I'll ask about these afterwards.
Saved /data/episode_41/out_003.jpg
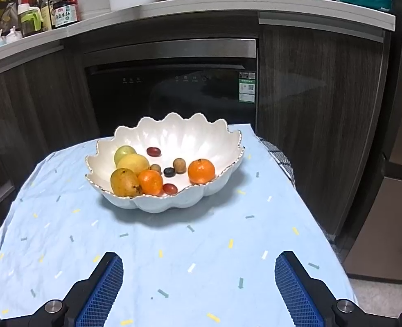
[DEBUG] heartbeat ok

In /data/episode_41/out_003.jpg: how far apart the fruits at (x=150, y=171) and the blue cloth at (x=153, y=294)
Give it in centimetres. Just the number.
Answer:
20.1
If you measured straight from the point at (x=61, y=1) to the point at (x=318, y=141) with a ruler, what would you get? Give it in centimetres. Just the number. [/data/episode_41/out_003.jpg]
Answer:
101.1
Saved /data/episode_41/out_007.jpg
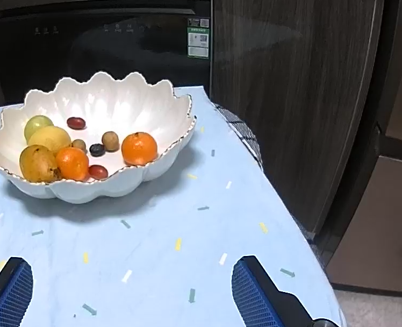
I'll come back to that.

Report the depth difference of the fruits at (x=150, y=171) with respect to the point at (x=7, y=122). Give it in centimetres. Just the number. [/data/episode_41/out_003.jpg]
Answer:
-16.4
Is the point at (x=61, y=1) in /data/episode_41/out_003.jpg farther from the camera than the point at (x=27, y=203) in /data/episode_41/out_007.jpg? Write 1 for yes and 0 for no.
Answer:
1
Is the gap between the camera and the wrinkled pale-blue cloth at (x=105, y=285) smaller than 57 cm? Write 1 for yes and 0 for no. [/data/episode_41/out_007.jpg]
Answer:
1
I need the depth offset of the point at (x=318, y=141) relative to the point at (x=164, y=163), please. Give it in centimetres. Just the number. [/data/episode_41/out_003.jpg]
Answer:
13.7
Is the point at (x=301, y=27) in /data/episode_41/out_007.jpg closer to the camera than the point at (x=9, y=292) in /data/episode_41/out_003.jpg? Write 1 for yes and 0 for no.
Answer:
0
